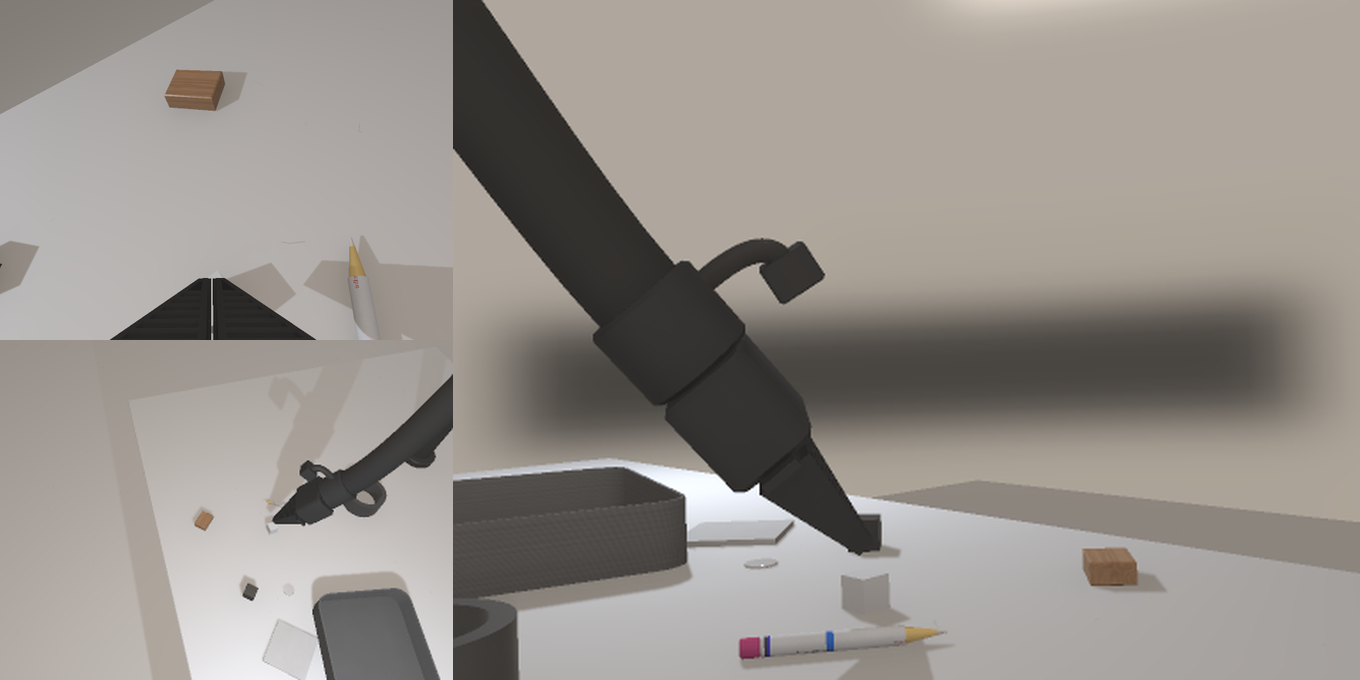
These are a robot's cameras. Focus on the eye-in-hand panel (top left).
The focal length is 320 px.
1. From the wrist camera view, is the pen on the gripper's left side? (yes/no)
No.
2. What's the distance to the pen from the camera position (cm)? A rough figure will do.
The depth is 16 centimetres.
